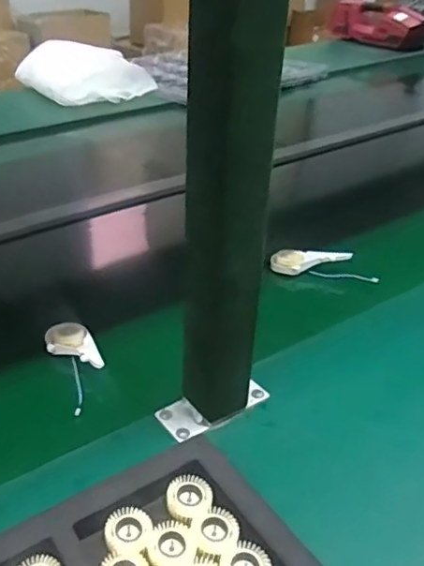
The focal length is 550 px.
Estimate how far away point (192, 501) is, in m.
0.375
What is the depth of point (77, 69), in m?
1.413
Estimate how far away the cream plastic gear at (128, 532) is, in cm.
36.6
